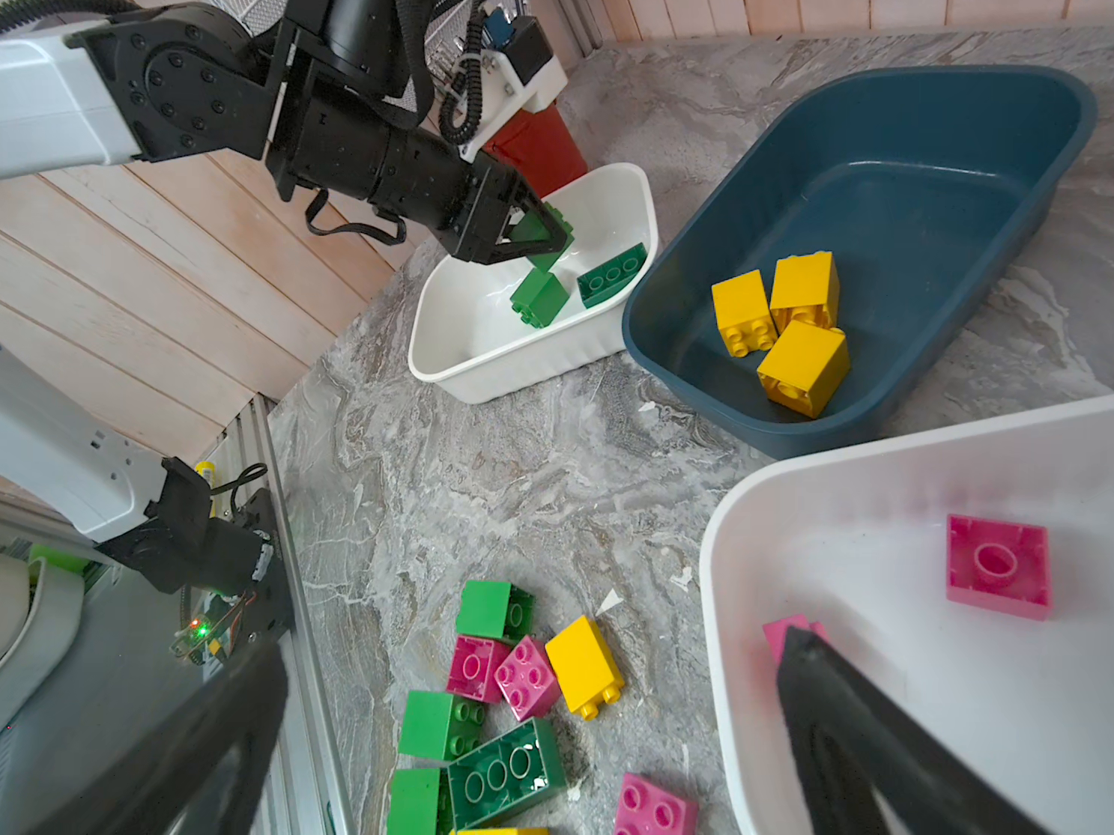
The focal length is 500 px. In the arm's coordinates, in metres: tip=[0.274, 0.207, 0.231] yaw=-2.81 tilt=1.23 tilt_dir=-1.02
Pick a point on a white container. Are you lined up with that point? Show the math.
White container: at (1110, 711)
Spot straight below the gripper: (729, 746)
Error right in the picture ~ 0.128 m
Error up in the picture ~ 0.008 m
Picture right, in the arm's axes = (cos(yaw), sin(yaw)) = (cos(-2.81), sin(-2.81)) = (-0.946, -0.326)
Picture up, in the arm's axes = (-sin(yaw), cos(yaw)) = (0.326, -0.946)
Move = error right * picture right + error up * picture up = 0.128 * (-0.946, -0.326) + 0.008 * (0.326, -0.946) = (-0.118, -0.049) m
New position = tip + move = (0.274, 0.207) + (-0.118, -0.049) = (0.156, 0.158) m
Length of the move = sqrt((-0.118)**2 + (-0.049)**2) = 0.128 m
Lined up (within 0.02 m)? 0.128 >= 0.02, so no
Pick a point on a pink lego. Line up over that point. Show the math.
Pink lego: at (996, 552)
Spot straight below the gripper: (729, 746)
Error right in the picture ~ 0.118 m
Error up in the picture ~ 0.061 m
Picture right, in the arm's axes = (cos(yaw), sin(yaw)) = (cos(-2.81), sin(-2.81)) = (-0.946, -0.326)
Picture up, in the arm's axes = (-sin(yaw), cos(yaw)) = (0.326, -0.946)
Move = error right * picture right + error up * picture up = 0.118 * (-0.946, -0.326) + 0.061 * (0.326, -0.946) = (-0.092, -0.096) m
New position = tip + move = (0.274, 0.207) + (-0.092, -0.096) = (0.182, 0.111) m
Length of the move = sqrt((-0.092)**2 + (-0.096)**2) = 0.133 m
Lined up before moving (within 0.02 m)? 0.133 >= 0.02, so no
